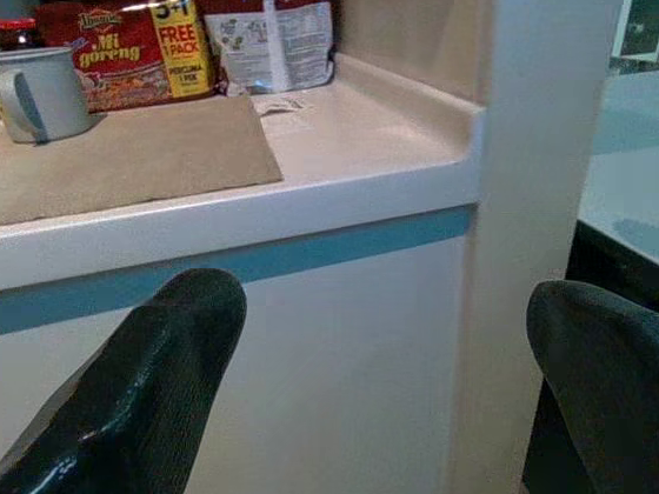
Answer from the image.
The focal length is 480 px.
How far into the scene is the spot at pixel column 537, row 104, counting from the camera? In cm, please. 33.7
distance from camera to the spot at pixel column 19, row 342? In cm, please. 33.8
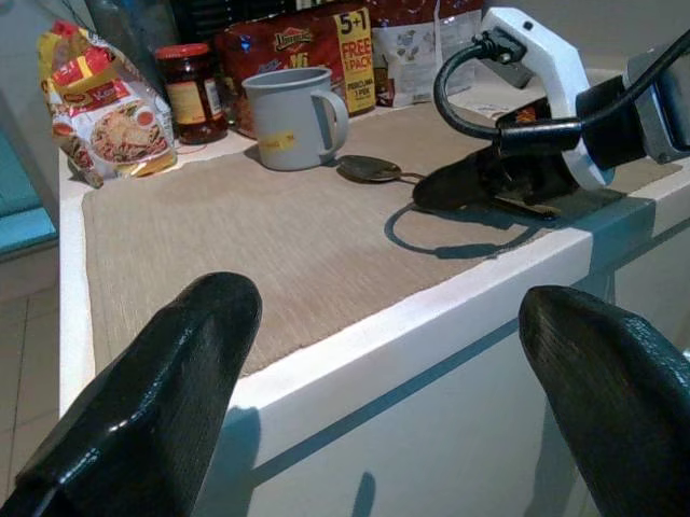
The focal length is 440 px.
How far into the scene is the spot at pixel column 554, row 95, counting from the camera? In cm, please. 24.0
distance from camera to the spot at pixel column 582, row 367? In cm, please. 7.9
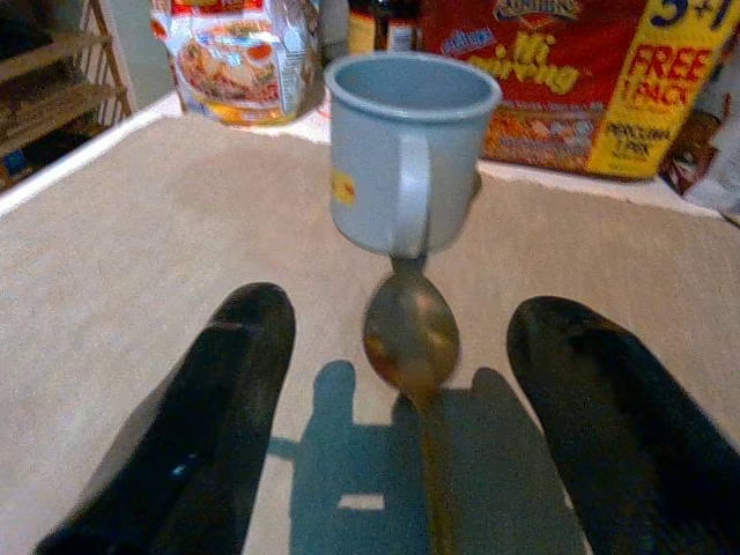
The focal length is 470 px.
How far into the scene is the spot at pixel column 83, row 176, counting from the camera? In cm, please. 28.8
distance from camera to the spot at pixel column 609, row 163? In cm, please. 31.6
